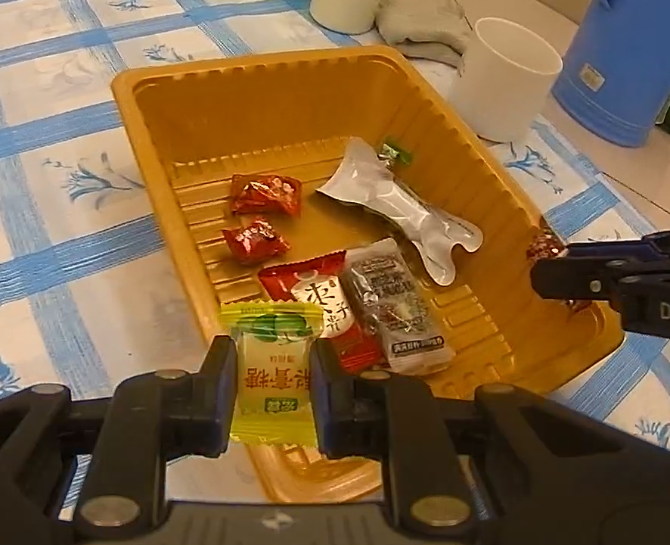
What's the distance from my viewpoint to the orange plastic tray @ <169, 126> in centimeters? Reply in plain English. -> The camera is 34.5 centimetres from the orange plastic tray @ <169, 126>.
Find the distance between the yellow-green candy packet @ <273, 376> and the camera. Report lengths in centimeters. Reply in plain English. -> Roughly 14.5 centimetres.
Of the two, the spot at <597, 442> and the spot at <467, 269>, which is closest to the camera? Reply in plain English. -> The nearer one is the spot at <597, 442>.
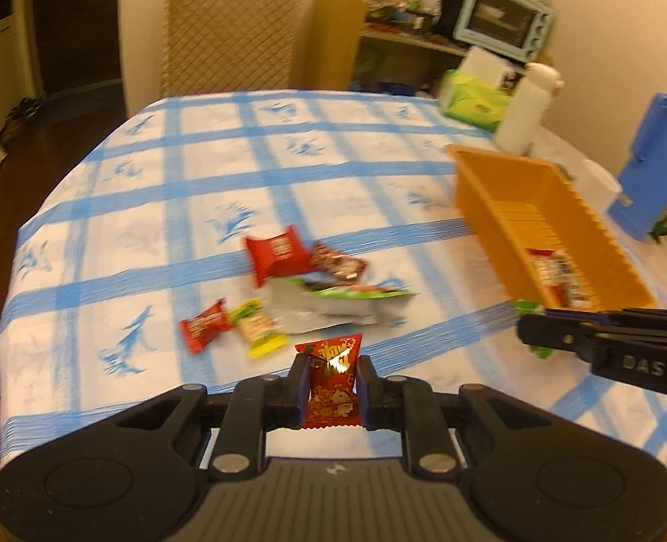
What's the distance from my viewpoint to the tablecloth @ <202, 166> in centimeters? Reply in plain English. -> The camera is 38.9 centimetres from the tablecloth @ <202, 166>.
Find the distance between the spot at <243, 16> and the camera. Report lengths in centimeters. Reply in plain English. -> Roughly 87.7 centimetres.
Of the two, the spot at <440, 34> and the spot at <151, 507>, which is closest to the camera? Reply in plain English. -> The nearer one is the spot at <151, 507>.
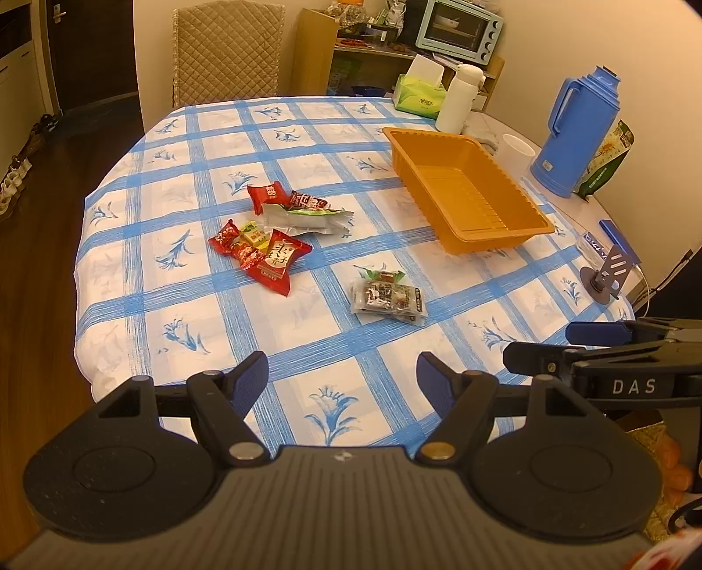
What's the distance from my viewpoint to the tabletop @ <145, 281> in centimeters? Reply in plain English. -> The camera is 33.7 centimetres from the tabletop @ <145, 281>.
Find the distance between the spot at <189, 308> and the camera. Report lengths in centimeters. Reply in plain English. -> Roughly 32.8 centimetres.
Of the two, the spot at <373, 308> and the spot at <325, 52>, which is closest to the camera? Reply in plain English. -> The nearer one is the spot at <373, 308>.
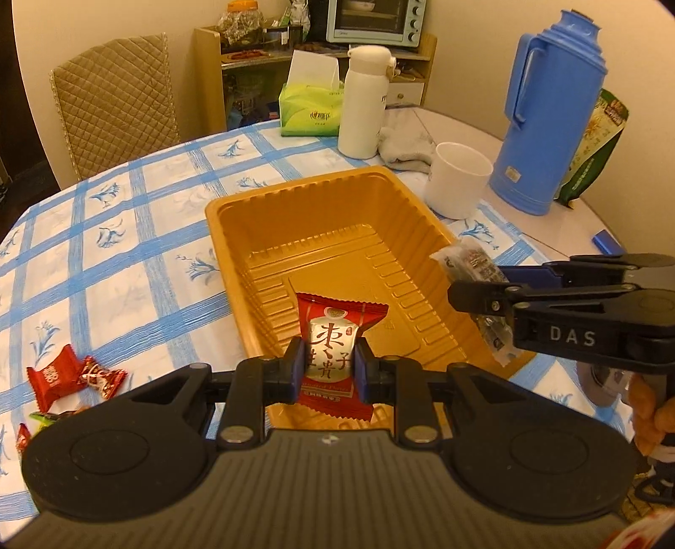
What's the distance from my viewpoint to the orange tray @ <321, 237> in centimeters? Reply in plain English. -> The camera is 37.0 centimetres from the orange tray @ <321, 237>.
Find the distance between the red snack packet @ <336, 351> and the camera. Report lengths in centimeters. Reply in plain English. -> Roughly 14.3 centimetres.
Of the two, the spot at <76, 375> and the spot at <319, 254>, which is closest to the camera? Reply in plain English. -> The nearer one is the spot at <76, 375>.
